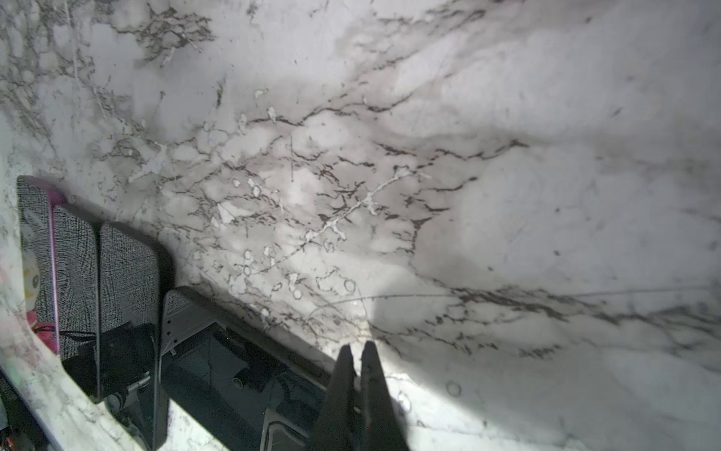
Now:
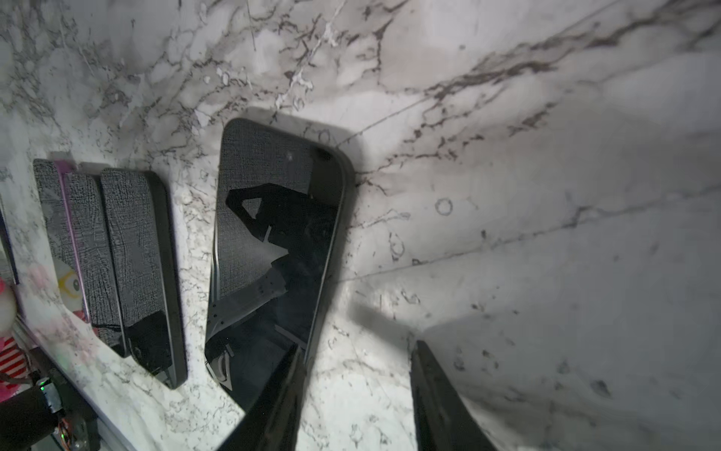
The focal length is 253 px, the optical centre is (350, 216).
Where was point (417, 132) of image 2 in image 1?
[439, 319]
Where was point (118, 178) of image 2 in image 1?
[121, 242]
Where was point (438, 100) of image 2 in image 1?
[462, 302]
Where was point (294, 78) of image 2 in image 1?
[328, 223]
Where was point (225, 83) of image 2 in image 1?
[256, 196]
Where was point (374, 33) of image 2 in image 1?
[413, 221]
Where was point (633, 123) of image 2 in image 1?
[621, 389]
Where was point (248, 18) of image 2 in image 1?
[290, 150]
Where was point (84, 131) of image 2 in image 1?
[84, 167]
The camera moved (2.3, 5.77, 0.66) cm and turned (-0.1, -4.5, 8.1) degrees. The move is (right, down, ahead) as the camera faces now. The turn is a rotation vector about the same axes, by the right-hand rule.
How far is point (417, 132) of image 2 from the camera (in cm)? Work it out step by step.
Same point in image 1: (439, 319)
Lens distortion: small
With the camera's turn undone = (439, 319) rotated by (0.1, 4.5, -8.1) degrees = (476, 307)
Parallax in y = 307 - 132 = 175 px
Pixels from centre = 307 - 216 = 91 px
Depth = (focal length * move down - pixels from centre * move ahead) / parallax = (253 * 5.77 - 91 * 0.66) / 175 = (1459.81 - 60.06) / 175 = 1399.75 / 175 = 8.0 cm
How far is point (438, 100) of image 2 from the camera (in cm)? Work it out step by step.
Same point in image 1: (462, 302)
Lens distortion: small, but non-square pixels can throw off triangulation
Estimated depth ~ 8.2 cm
